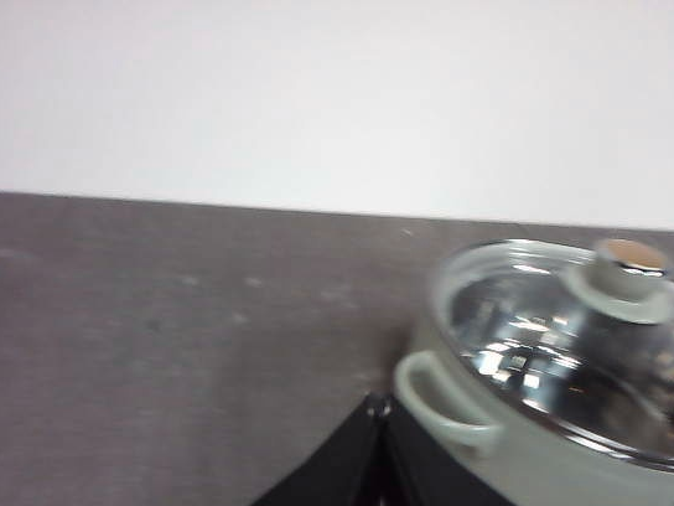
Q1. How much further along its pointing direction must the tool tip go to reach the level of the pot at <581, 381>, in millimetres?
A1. 306 mm

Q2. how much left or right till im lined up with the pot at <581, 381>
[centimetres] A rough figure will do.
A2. 17 cm right

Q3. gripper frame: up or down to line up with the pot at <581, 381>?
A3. down

